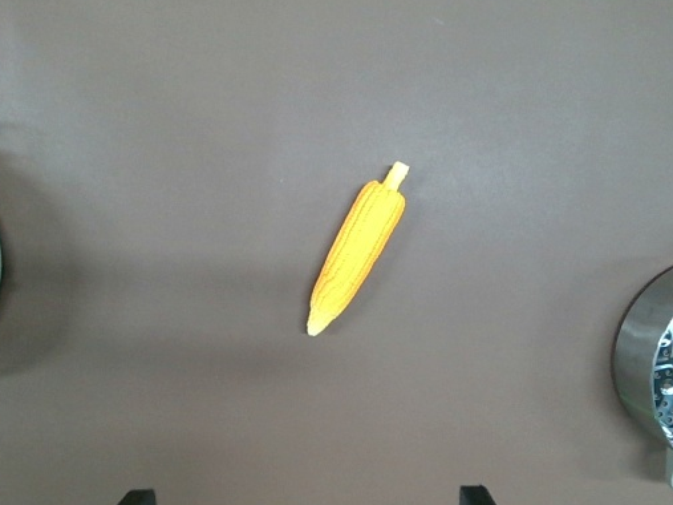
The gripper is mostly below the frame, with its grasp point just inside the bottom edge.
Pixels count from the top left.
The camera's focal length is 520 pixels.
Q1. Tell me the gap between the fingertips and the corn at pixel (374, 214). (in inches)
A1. 16.0

